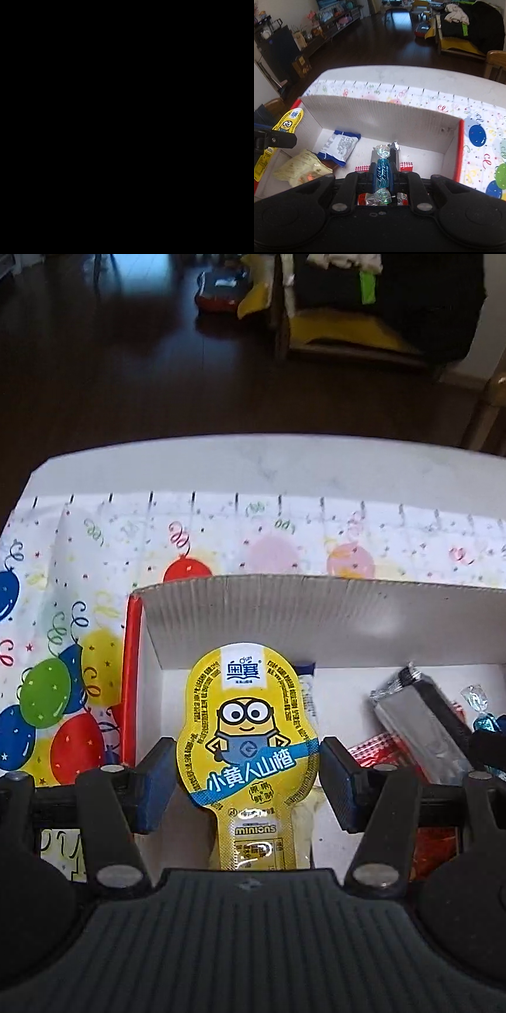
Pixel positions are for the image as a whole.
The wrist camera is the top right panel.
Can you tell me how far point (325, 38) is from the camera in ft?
7.570

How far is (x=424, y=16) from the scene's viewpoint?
9.104 ft

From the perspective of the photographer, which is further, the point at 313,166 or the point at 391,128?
the point at 391,128

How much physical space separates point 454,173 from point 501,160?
0.183 m

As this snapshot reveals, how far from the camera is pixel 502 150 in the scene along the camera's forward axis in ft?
0.708

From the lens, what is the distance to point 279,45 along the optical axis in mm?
1438

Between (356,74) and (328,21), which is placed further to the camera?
(328,21)

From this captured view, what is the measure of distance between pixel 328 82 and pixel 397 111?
32.4 cm

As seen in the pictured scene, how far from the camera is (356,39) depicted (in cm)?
239.6

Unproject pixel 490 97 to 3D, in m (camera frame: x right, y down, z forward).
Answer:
(0.289, -0.077, 0.291)

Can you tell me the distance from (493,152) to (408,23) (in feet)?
10.849

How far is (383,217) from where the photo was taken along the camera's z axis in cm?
5.0

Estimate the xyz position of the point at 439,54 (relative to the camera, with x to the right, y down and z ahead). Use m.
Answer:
(0.789, -0.954, 1.638)

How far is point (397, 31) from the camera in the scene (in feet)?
7.649

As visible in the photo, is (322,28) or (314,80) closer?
(314,80)

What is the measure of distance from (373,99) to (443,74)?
0.693 ft

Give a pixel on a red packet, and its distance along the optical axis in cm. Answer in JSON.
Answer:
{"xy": [406, 165], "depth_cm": 23.9}

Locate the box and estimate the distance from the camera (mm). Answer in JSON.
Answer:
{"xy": [378, 118], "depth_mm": 225}

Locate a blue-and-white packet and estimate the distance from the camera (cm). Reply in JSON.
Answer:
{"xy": [342, 146], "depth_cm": 26.3}

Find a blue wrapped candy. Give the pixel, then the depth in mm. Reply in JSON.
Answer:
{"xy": [383, 173], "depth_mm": 128}

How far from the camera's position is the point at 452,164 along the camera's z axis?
0.148m

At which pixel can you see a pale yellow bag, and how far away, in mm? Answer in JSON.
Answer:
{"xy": [302, 170], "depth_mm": 181}

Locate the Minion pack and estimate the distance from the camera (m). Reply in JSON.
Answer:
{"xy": [287, 124], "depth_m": 0.173}
